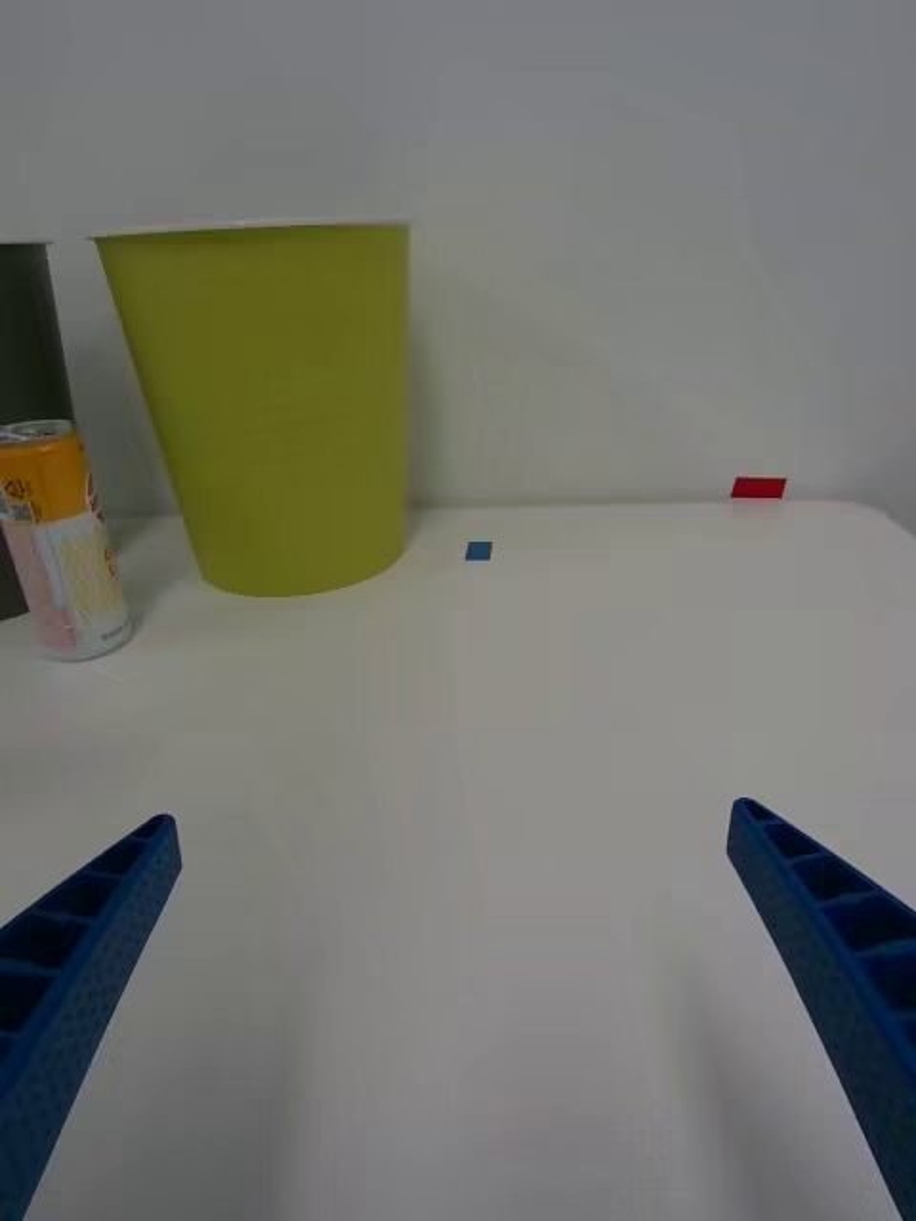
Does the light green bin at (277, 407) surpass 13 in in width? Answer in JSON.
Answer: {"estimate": false}
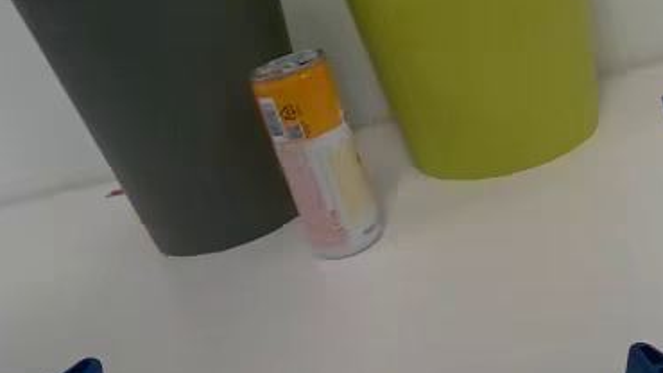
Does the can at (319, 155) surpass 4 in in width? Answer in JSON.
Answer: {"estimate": false}
